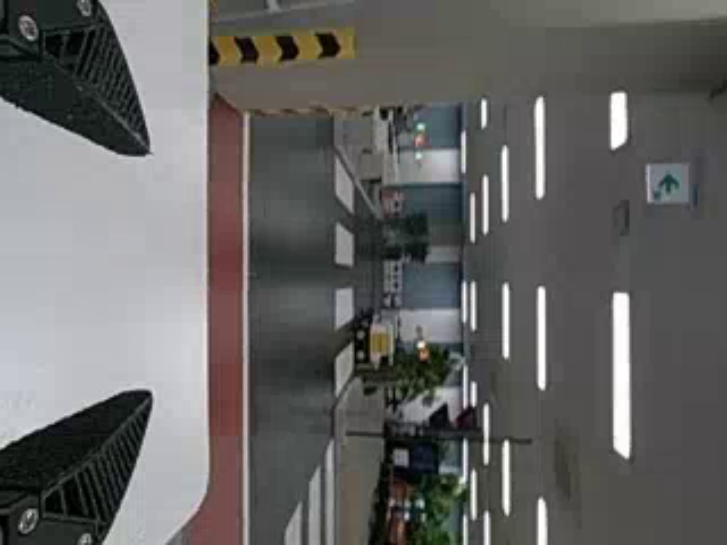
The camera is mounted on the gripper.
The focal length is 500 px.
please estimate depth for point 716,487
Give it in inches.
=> 108.7 in.
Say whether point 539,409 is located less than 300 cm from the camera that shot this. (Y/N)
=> N
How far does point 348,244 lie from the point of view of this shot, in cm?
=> Around 800.7 cm.
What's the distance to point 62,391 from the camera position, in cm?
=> Looks like 36.8 cm.
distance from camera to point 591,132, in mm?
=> 4600 mm from the camera.
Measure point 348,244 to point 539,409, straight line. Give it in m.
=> Roughly 3.707 m in a straight line.
